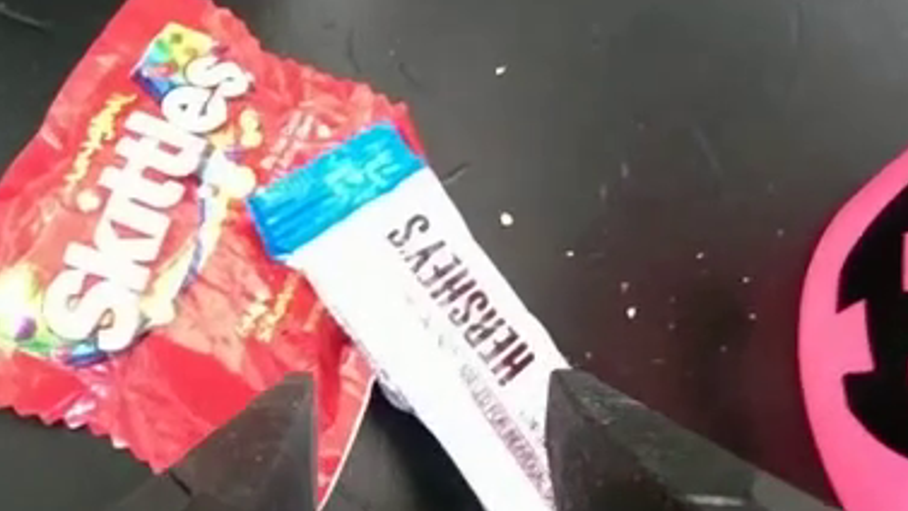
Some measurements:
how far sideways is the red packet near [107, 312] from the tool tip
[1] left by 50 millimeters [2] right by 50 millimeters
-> [1] left by 50 millimeters
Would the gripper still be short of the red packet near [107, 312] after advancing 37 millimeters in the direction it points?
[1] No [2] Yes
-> [1] No
